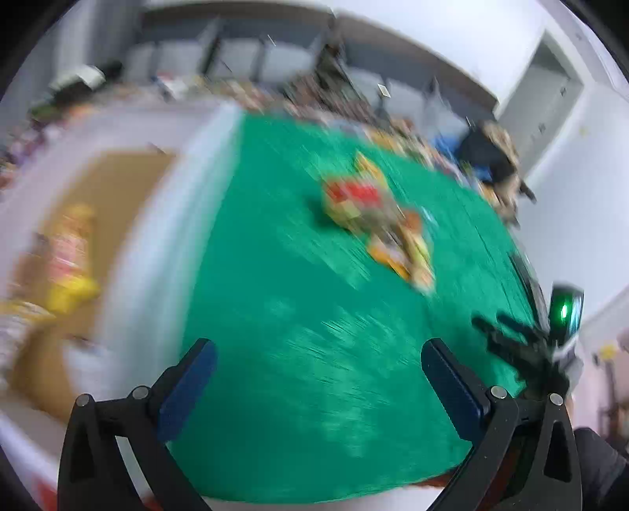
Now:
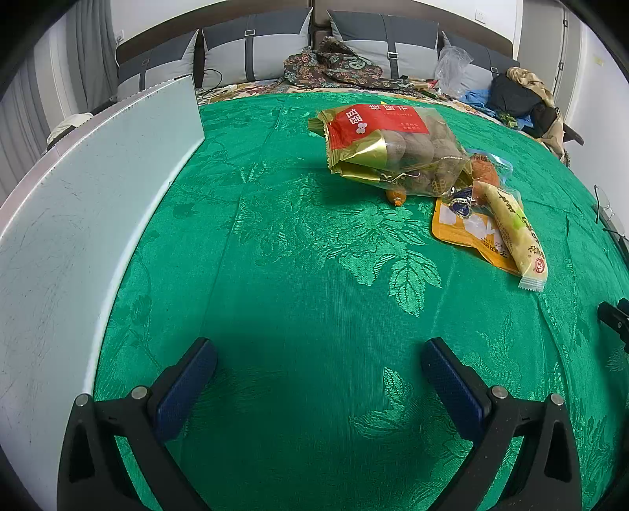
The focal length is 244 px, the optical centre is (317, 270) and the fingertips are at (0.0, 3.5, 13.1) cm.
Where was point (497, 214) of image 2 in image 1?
[408, 248]
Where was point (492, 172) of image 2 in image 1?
[418, 223]
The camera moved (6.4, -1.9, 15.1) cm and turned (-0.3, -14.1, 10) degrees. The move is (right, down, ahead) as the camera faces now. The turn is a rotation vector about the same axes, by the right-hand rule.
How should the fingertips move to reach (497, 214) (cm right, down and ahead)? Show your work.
In image 1: (408, 248)
Lens distortion: too large to triangulate
Estimated depth ≈ 15.0 cm
Right of the camera ≈ 14.3 cm
Down from the camera ≈ -4.4 cm
From the fingertips = (right, down, depth) - fingertips = (14.3, -4.4, 15.0) - (0.0, 3.5, 13.1) = (14.3, -7.9, 1.9) cm
Between the fingers? no
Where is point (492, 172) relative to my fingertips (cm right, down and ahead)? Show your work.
In image 1: (418, 223)
Lens distortion: too large to triangulate
Estimated depth ≈ 19.6 cm
Right of the camera ≈ 18.8 cm
Down from the camera ≈ -10.5 cm
From the fingertips = (right, down, depth) - fingertips = (18.8, -10.5, 19.6) - (0.0, 3.5, 13.1) = (18.8, -14.0, 6.5) cm
Between the fingers? no
